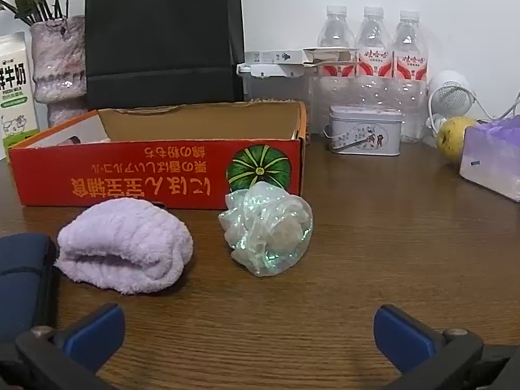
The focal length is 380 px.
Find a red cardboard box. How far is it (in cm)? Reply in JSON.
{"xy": [176, 155], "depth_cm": 34.9}
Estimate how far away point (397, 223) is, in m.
0.337
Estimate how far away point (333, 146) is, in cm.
53.9
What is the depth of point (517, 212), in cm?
34.5
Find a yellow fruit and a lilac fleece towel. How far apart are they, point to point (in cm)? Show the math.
Yellow fruit: pixel (451, 134), depth: about 46.5 cm
Lilac fleece towel: pixel (127, 246), depth: about 22.7 cm
Offset in the image plane: about 37.3 cm
Depth offset = 46.5 - 22.7 = 23.8 cm
Straight-line distance = sqrt(offset in the image plane^2 + depth offset^2) = sqrt(37.3^2 + 23.8^2) = 44.2 cm
